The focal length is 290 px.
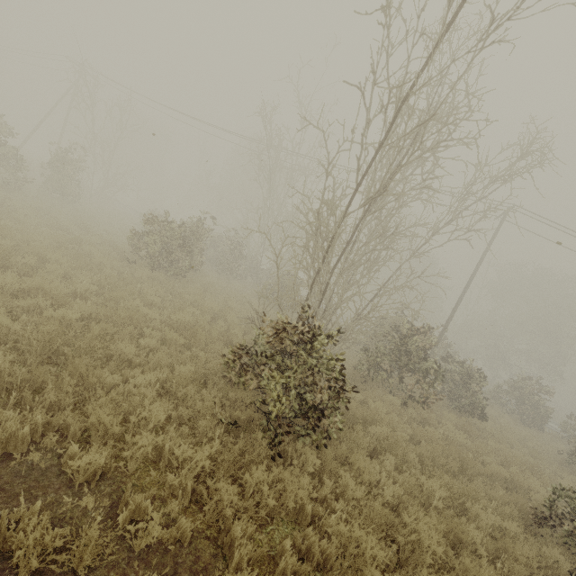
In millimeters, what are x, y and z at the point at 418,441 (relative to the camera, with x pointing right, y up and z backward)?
(3890, -4558, -8555)

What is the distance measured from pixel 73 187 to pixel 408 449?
2476cm

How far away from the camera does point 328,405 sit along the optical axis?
18.0 feet

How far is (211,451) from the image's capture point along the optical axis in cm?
401

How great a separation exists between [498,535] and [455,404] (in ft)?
29.6

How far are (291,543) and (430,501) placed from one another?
368cm

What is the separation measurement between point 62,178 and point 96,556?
909 inches

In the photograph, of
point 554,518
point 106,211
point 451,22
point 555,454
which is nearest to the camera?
point 451,22

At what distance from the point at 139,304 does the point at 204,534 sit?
21.0ft

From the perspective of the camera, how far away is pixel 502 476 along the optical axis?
8.35 metres

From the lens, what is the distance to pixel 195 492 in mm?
3836

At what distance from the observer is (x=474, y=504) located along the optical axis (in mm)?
5891

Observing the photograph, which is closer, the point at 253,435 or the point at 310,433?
the point at 253,435

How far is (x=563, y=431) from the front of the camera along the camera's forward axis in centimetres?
1917

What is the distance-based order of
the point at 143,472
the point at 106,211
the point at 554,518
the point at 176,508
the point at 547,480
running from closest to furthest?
the point at 176,508
the point at 143,472
the point at 554,518
the point at 547,480
the point at 106,211

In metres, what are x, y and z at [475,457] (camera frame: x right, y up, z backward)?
(6.13, -5.54, -9.41)

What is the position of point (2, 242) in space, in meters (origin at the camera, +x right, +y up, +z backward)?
(-7.91, 1.26, -7.97)

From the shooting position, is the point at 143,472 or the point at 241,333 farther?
the point at 241,333

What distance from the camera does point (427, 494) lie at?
586 cm

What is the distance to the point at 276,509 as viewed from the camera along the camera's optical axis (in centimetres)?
420

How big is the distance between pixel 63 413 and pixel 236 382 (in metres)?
2.60

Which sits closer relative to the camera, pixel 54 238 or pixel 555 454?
pixel 54 238

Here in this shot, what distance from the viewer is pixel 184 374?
5531 millimetres
